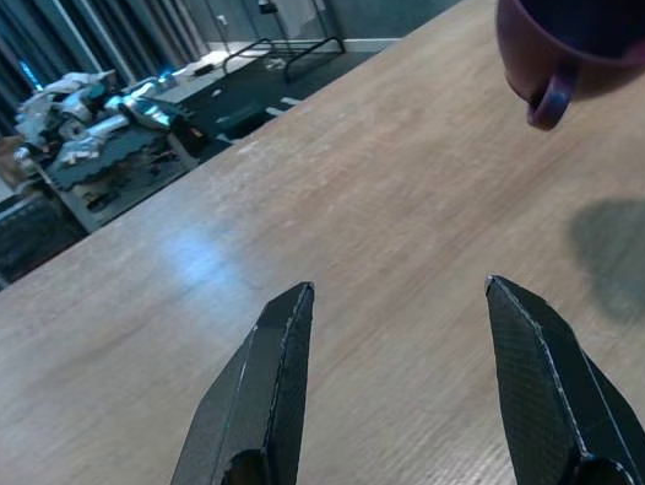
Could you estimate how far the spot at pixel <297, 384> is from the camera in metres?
0.088 m
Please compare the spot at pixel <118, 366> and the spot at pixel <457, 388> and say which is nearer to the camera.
the spot at pixel <457, 388>
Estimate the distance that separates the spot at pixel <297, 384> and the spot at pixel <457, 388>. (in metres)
0.182 m
